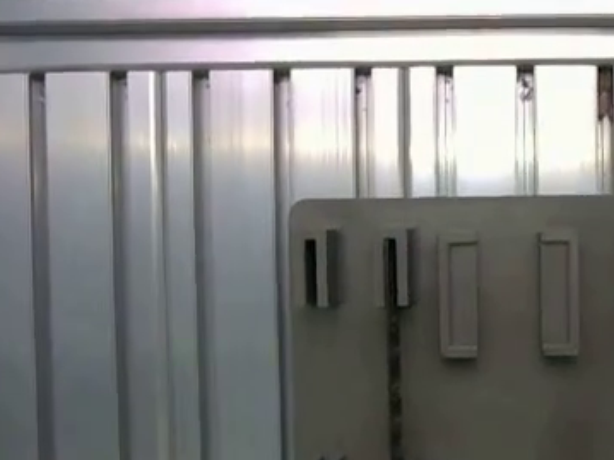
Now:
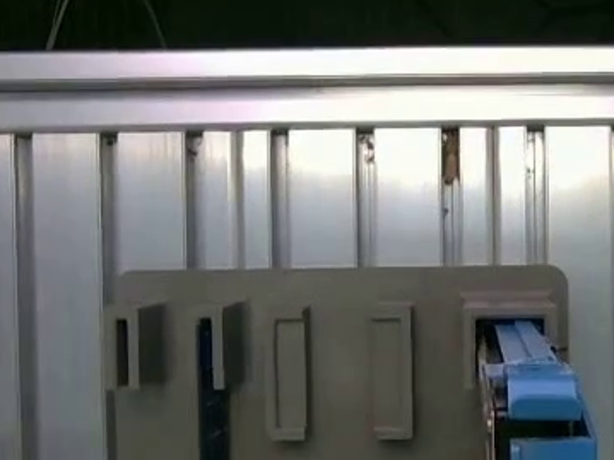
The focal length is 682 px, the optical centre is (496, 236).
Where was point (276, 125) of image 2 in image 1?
[441, 63]
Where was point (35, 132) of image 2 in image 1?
[212, 69]
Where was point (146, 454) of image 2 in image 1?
[320, 373]
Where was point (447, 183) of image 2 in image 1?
[599, 119]
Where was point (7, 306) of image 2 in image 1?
[185, 235]
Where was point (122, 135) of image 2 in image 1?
[295, 72]
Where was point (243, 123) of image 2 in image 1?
[411, 61]
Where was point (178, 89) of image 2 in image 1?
[348, 28]
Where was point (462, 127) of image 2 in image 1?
out of view
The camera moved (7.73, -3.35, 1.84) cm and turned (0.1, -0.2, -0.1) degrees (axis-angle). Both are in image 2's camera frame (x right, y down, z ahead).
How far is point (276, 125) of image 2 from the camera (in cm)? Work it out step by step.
Same point in image 1: (441, 63)
Lens distortion: small
Without the rotation = (441, 63) rotated by (-0.1, 0.2, 0.1) degrees = (444, 64)
Shift in x = 444 - 276 = 168 px
Pixels from centre = 444 - 496 = -52 px
Depth = (focal length * move right - pixels from centre * move ahead) / shift = (682 * 7.73 - (-52) * 1.84) / 168 = (5271.86 - (-95.68)) / 168 = 5367.54 / 168 = 31.9 cm
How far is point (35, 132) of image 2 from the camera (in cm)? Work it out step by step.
Same point in image 1: (212, 69)
Lens distortion: too large to triangulate
Depth ~ 31.5 cm
